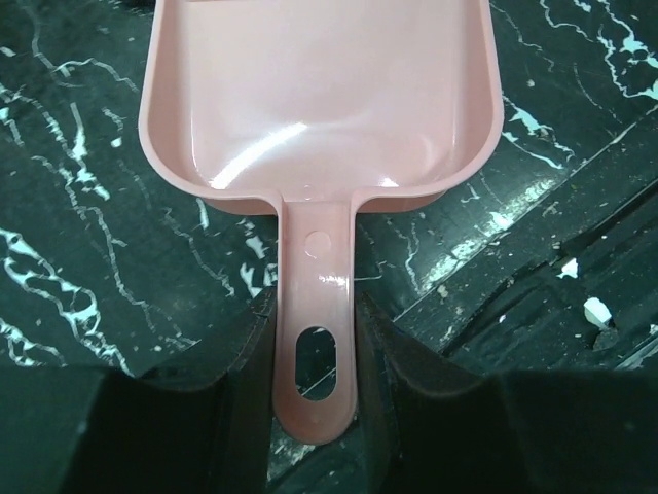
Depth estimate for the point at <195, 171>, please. Roughly 17.9 centimetres.
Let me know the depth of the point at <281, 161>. 18.2 centimetres.
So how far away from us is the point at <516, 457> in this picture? 3.1 centimetres or so.
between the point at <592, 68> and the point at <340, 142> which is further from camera The point at <592, 68> is more distant.
